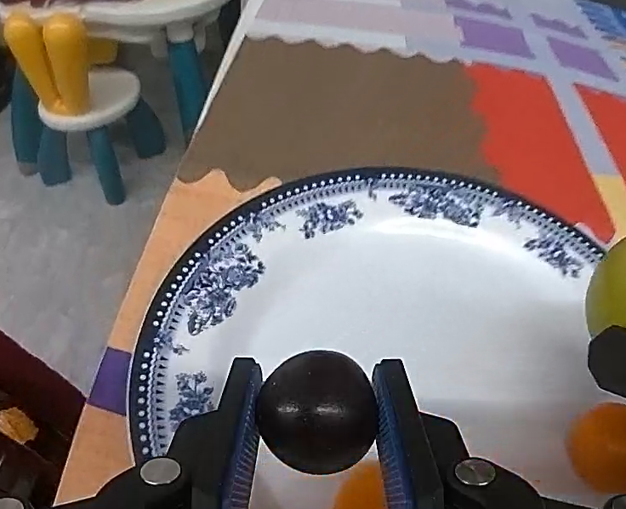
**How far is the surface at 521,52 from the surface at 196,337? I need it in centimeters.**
approx 36.6 cm

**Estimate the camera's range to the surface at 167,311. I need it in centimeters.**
The depth is 18.2 cm.

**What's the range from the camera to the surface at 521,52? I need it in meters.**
Estimated at 0.395 m.

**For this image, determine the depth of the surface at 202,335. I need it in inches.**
About 7.1 in.

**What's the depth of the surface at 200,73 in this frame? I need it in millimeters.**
It's 1162 mm away.

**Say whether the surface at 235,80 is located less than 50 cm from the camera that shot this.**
Yes.

